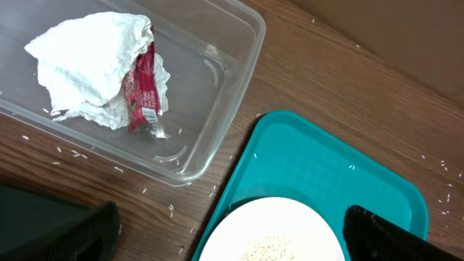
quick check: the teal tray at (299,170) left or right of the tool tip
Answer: Right.
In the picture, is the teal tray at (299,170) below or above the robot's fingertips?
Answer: Above.
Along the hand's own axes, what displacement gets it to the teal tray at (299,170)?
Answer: 0.092 m to the right, 0.120 m down, 0.199 m forward.
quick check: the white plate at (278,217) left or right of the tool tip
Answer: Right.
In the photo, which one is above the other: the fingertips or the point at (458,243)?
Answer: The fingertips.
